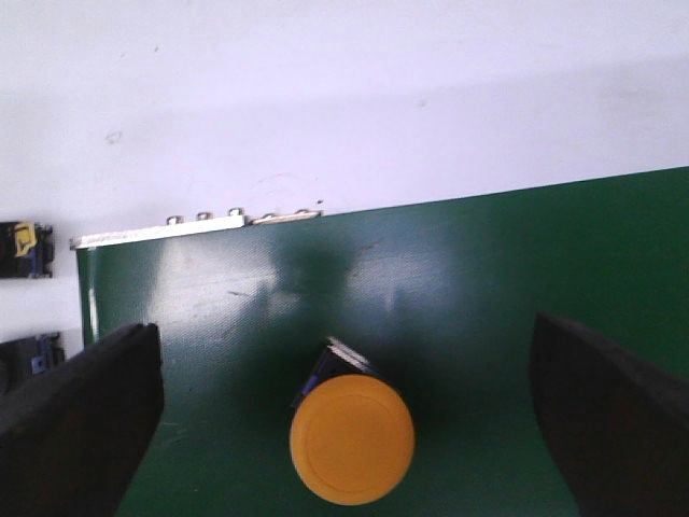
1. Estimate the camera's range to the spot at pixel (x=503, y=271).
That's 235 millimetres.
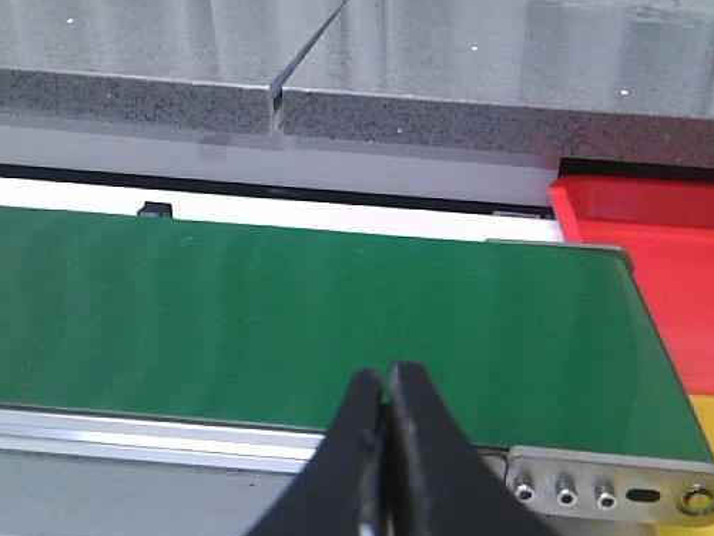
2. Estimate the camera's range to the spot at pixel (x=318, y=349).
That's 297 millimetres.
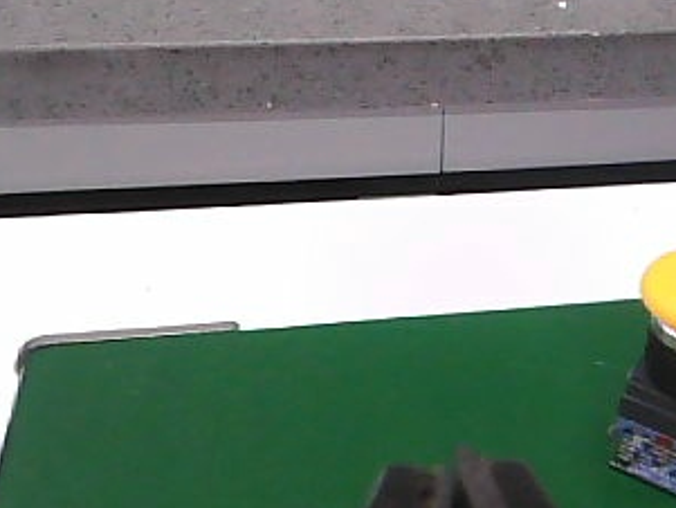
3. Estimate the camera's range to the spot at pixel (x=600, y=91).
That's 558 millimetres.
